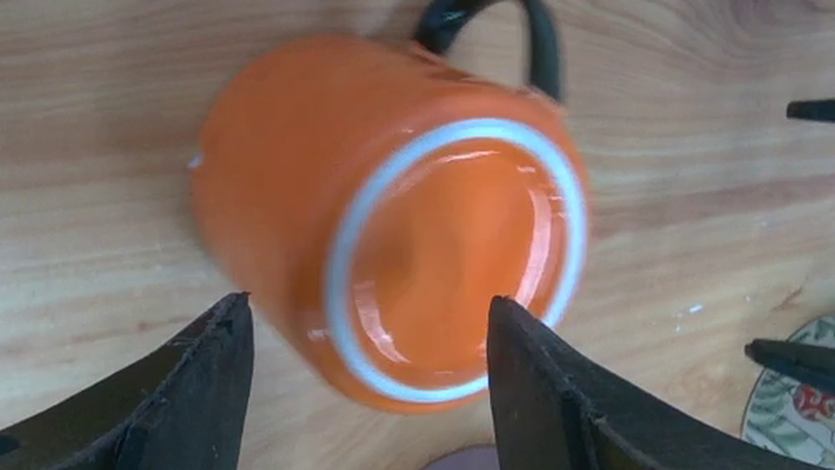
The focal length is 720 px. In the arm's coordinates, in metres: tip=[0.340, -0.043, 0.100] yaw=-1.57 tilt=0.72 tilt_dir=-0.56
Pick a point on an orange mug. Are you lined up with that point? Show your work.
Orange mug: at (389, 179)
Where the gripper would land if lowered vertically: (365, 306)
Offset right in the picture ≈ 0.005 m
Offset up in the picture ≈ 0.027 m
Picture right, in the arm's axes = (cos(yaw), sin(yaw)) = (cos(-1.57), sin(-1.57)) = (0.001, -1.000)
Picture up, in the arm's axes = (-sin(yaw), cos(yaw)) = (1.000, 0.001)
Move = offset right × picture right + offset up × picture up = 0.005 × (0.001, -1.000) + 0.027 × (1.000, 0.001) = (0.027, -0.005) m
Target = tip + move = (0.340, -0.043) + (0.027, -0.005) = (0.367, -0.048) m
Distance to move = √(0.027² + (-0.005)²) = 0.027 m
Lined up (within 0.02 m)? 0.027 ≥ 0.02, so no
